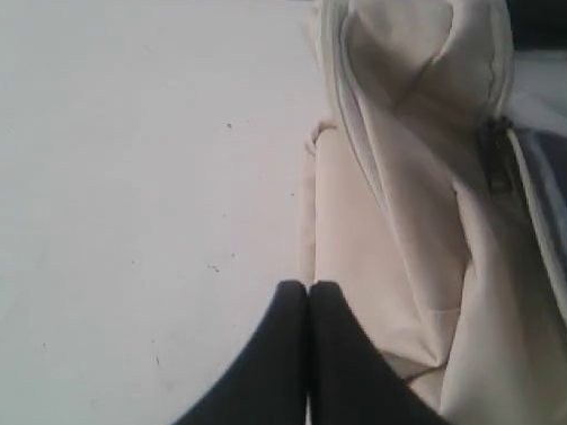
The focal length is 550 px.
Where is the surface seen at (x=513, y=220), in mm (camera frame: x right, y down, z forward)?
(104, 4, 251)

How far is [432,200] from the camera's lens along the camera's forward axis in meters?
0.223

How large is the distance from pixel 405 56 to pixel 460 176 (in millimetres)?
58

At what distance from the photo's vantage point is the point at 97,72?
1.739 feet

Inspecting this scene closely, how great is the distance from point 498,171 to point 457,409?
106 mm

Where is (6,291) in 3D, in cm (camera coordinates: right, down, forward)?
(-15.8, 4.4, 32.9)

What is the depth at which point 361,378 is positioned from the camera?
8.0 centimetres

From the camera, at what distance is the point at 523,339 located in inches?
8.70

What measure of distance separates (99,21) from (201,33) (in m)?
0.113

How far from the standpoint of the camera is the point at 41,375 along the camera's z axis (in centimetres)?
29.0

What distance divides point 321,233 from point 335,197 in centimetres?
3.9

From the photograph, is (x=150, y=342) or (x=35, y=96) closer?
(x=150, y=342)

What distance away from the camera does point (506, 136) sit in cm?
24.1

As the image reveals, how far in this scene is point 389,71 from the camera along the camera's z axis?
231mm

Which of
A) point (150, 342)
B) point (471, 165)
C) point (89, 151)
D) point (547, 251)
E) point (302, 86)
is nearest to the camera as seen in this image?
point (547, 251)

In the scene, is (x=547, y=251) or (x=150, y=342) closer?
(x=547, y=251)

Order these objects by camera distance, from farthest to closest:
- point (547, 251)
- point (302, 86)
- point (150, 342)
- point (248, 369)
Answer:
point (302, 86) > point (150, 342) > point (547, 251) > point (248, 369)

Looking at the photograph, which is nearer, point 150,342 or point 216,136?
point 150,342

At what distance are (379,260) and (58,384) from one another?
7.53 inches

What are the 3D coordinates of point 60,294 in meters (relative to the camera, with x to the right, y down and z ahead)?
(-0.128, 0.047, 0.329)

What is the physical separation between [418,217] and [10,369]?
0.713 ft

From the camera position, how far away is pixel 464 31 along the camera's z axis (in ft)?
0.732

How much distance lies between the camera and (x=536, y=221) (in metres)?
0.217
